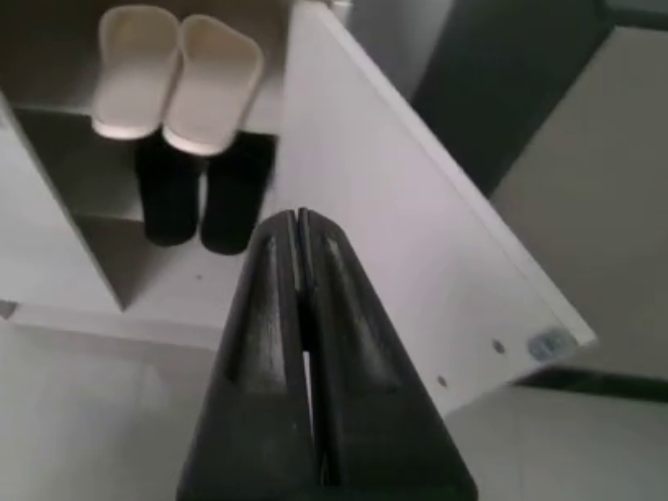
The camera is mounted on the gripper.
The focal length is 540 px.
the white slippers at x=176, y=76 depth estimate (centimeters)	58
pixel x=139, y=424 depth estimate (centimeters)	104
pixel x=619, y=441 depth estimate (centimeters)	118
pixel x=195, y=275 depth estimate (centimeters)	103
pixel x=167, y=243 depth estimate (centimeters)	80
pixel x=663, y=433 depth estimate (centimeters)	120
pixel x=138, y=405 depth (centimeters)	106
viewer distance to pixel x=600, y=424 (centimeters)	119
